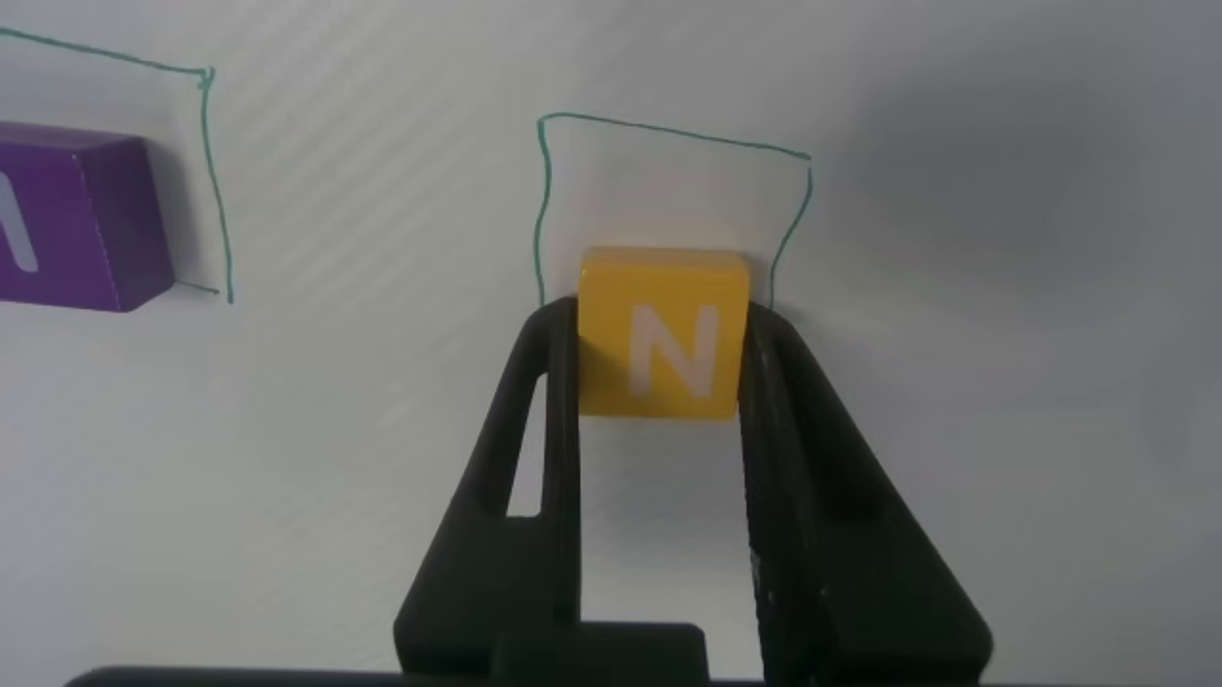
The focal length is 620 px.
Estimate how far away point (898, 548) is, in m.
0.075
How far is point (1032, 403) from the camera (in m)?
0.135
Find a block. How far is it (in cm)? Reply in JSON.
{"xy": [663, 296], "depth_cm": 11.0}
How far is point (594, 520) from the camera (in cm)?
15.2
